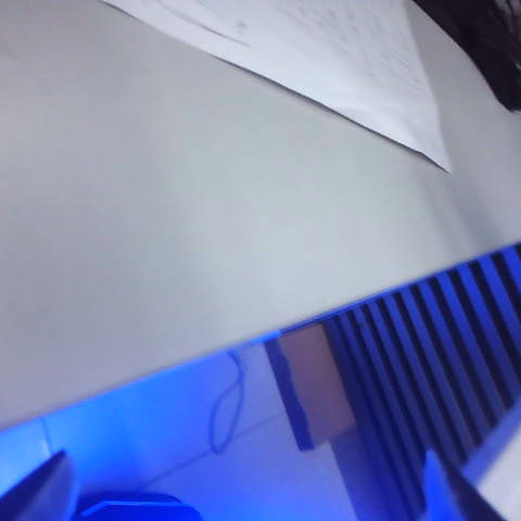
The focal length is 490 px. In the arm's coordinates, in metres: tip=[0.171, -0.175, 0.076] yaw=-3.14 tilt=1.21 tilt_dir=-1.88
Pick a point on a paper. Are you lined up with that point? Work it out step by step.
Paper: pixel (320, 53)
Going straight down, the gripper lands at: (116, 496)
Gap right in the image ~ 0.064 m
Gap up in the image ~ 0.250 m
Image right, in the arm's axes = (cos(yaw), sin(yaw)) = (cos(-3.14), sin(-3.14)) = (-1.000, -0.002)
Image up, in the arm's axes = (-sin(yaw), cos(yaw)) = (0.002, -1.000)
Move = gap right * image right + gap up * image up = 0.064 * (-1.000, -0.002) + 0.250 * (0.002, -1.000) = (-0.064, -0.250) m
Target = tip + move = (0.171, -0.175) + (-0.064, -0.250) = (0.107, -0.425) m
Distance to move = sqrt((-0.064)**2 + (-0.250)**2) = 0.258 m
Lined up (within 0.02 m)? 0.258 >= 0.02, so no
